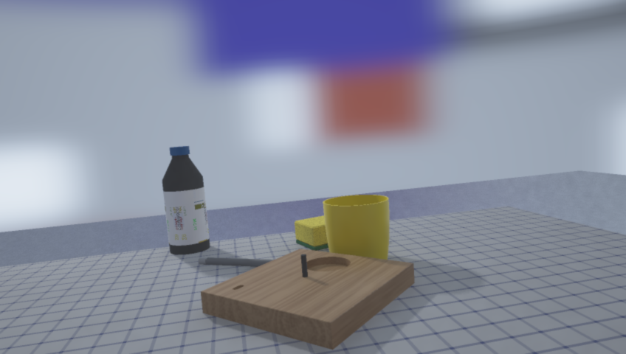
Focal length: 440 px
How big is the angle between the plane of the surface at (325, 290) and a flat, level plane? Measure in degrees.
0°
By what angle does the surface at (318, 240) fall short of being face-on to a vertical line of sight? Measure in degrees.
88°
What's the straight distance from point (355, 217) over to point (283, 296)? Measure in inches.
6 inches
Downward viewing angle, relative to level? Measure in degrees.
6°
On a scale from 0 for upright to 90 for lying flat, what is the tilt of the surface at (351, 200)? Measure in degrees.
0°
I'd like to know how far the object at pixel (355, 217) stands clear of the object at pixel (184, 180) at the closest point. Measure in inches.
8 inches
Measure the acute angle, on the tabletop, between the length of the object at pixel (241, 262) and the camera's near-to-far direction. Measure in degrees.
70°
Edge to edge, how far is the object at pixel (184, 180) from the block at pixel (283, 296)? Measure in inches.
8 inches
